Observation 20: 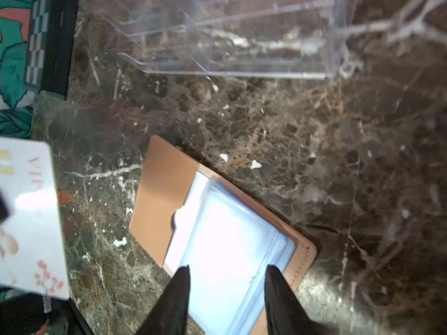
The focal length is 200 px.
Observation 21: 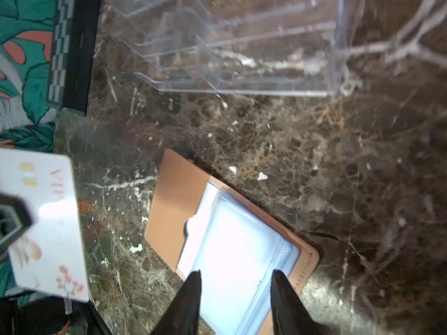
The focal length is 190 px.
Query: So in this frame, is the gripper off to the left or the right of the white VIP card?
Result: right
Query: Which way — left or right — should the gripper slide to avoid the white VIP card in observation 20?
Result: right
